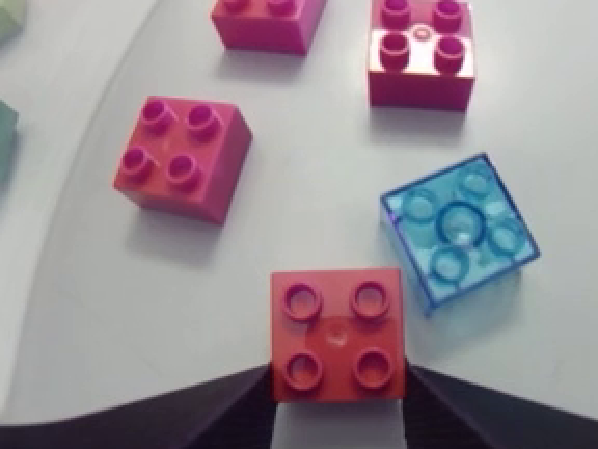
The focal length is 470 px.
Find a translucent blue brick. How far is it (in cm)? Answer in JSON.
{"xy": [466, 227], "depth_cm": 11.5}
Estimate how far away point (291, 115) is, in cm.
14.8
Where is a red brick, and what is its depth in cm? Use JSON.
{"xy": [339, 335], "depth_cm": 10.6}
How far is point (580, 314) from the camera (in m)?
0.124
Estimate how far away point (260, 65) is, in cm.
15.4
